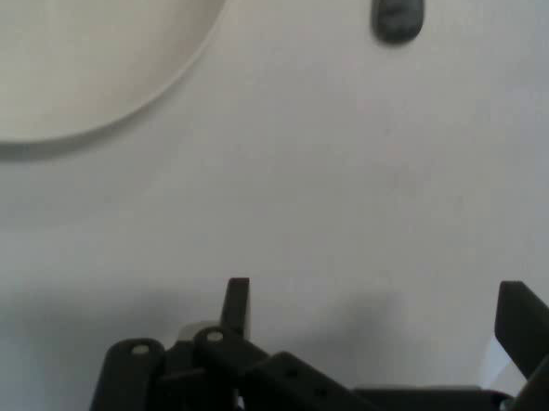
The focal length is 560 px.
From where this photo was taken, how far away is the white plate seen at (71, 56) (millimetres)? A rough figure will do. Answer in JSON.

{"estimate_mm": 248}

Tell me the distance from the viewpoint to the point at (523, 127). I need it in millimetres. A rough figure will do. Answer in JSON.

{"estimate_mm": 272}

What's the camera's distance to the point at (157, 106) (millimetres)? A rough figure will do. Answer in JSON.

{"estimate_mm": 258}

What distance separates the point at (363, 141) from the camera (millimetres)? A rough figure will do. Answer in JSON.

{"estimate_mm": 267}

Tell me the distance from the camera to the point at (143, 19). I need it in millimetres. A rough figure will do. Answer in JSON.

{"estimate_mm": 249}

